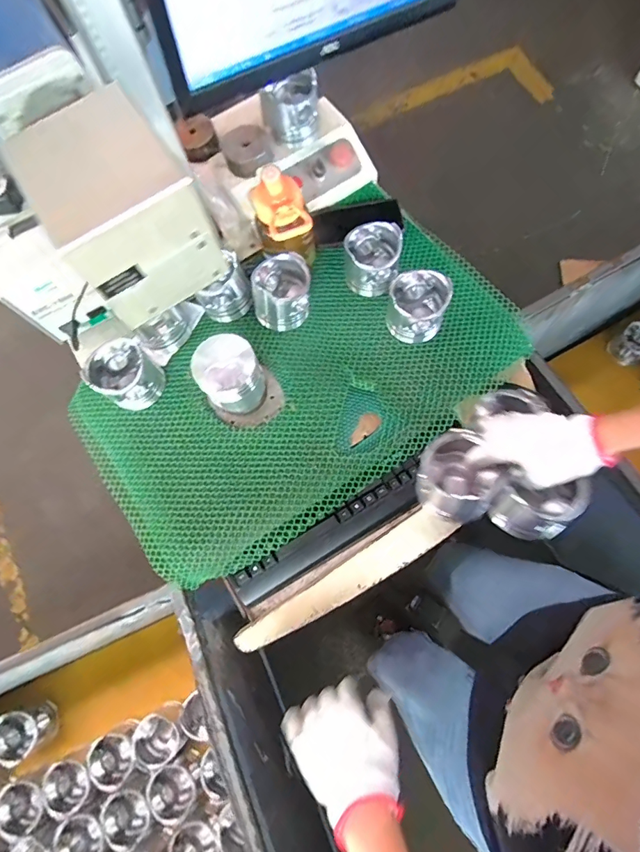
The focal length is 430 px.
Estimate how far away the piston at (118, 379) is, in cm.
66.9
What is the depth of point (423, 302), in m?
0.643
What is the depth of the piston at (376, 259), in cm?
71.8
